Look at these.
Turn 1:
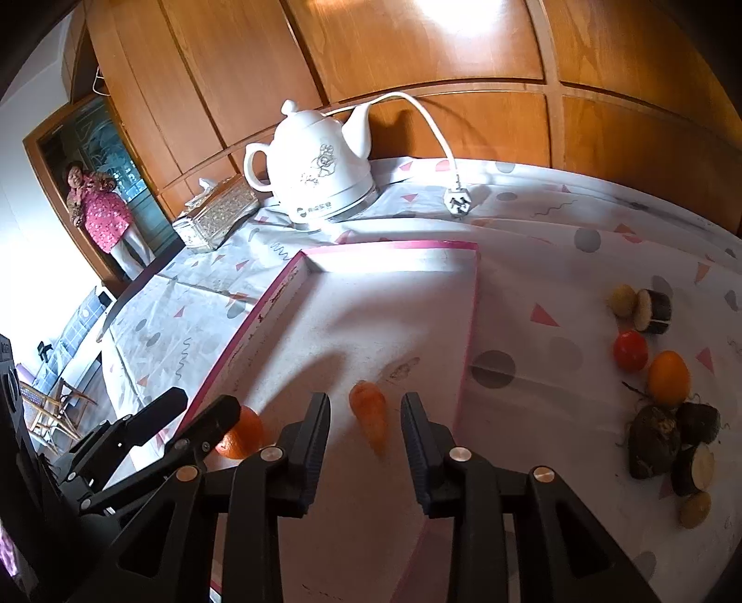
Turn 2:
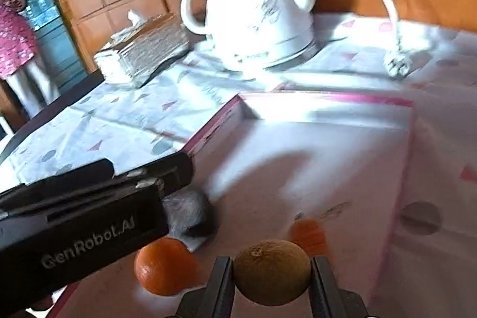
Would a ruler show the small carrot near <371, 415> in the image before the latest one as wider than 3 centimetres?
no
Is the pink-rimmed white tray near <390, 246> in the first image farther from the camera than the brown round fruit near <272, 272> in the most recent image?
yes
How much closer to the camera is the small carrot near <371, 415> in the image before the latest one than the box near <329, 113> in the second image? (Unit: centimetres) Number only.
13.2
